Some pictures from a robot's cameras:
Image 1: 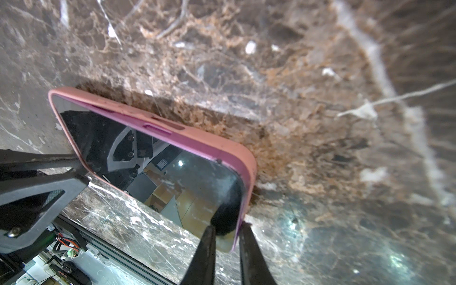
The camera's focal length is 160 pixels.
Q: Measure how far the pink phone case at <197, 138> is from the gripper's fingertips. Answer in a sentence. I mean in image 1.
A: The pink phone case at <197, 138> is 56 millimetres away.
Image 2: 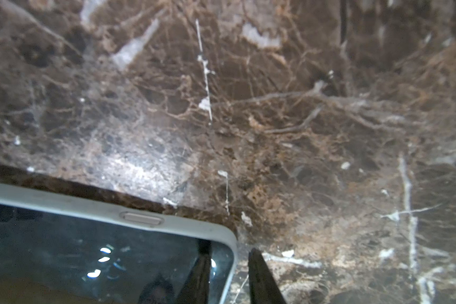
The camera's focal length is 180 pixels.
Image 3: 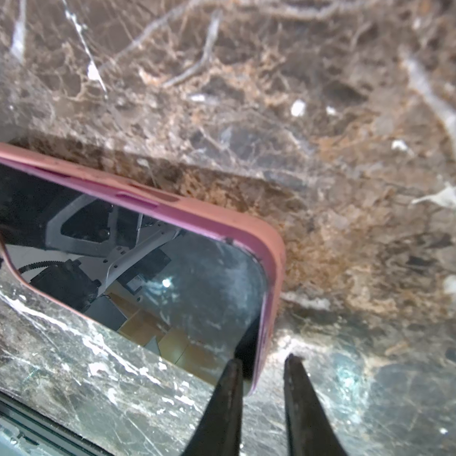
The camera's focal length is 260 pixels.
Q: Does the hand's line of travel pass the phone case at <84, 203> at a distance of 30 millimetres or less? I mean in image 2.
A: No.
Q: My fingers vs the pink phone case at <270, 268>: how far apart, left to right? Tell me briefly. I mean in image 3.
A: Best guess: 3 millimetres right.
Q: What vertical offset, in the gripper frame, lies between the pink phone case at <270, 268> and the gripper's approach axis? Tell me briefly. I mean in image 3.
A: 42 millimetres up in the tool frame.
